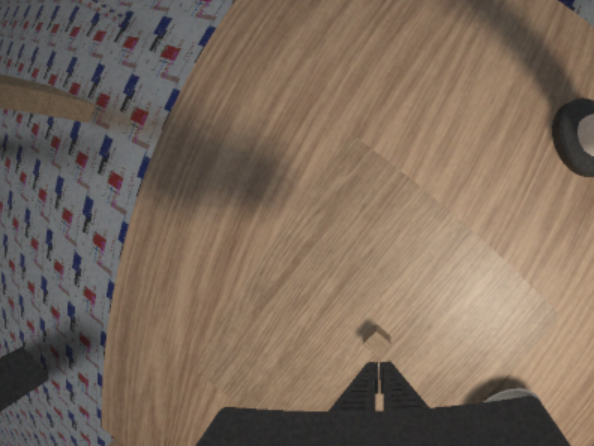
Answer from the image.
1. Do you think the surface at column 240, row 338 or the surface at column 552, row 207 is closer to the camera?
the surface at column 552, row 207
2. Compute the depth of the surface at column 486, row 371 in camera coordinates. Use m.
Maybe 0.296 m.
3. how far away is the block seen at column 377, row 340 from the camera in this shot
Use m.
It's 0.306 m away.
4. Estimate the camera's range to the surface at column 281, row 23. Use m.
0.336 m, roughly.
5. How far off is the surface at column 60, row 305 from whoever took this picture (m)?
Somewhere near 1.406 m.
